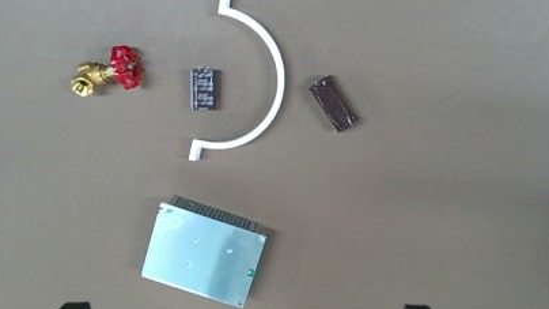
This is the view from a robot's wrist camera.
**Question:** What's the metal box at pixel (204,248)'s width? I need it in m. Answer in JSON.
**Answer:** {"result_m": 0.129}

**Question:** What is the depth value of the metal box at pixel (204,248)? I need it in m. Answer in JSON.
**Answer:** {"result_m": 0.625}

